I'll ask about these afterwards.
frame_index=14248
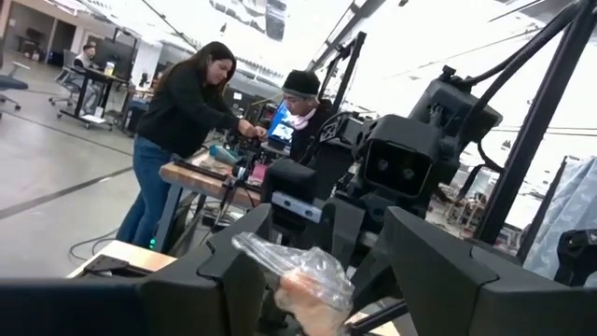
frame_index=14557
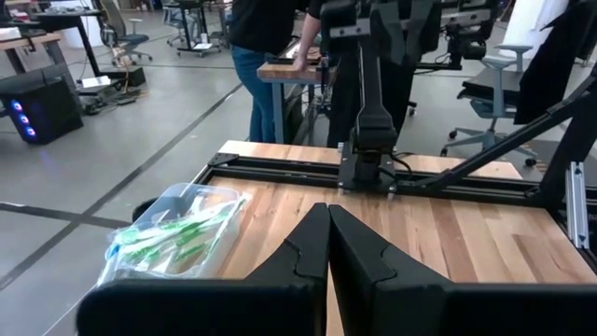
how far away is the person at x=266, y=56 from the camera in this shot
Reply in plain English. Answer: 1.85 m, roughly.
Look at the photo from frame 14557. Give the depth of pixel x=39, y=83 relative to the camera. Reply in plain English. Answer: 2.84 m.
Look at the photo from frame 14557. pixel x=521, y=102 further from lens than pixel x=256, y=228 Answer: Yes
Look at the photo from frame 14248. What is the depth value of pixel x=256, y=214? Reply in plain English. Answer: Looks like 0.10 m.
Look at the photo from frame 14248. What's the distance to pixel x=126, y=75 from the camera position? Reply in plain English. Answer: Depth: 4.94 m.
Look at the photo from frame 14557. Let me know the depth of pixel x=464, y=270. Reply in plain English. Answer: It's roughly 0.50 m from the lens.
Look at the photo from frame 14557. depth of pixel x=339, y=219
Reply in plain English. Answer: I'd say 0.09 m.
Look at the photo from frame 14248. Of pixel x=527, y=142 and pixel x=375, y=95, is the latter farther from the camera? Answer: Yes
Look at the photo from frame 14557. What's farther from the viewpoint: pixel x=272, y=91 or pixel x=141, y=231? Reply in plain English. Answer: Pixel x=272, y=91 is more distant.
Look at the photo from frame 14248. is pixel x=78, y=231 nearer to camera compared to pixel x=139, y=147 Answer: No
